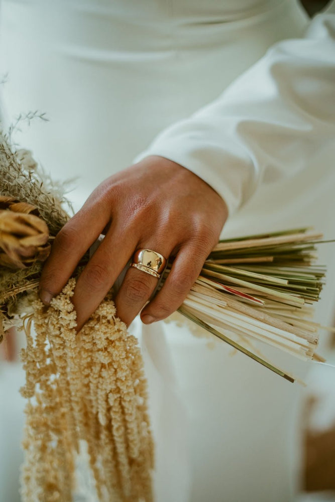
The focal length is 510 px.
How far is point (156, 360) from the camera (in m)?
0.384
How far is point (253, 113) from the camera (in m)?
0.397
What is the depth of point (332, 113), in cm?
41.3
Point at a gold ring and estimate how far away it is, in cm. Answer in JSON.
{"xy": [149, 262], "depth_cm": 31.6}
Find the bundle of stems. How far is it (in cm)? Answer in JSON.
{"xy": [260, 294], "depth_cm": 34.7}
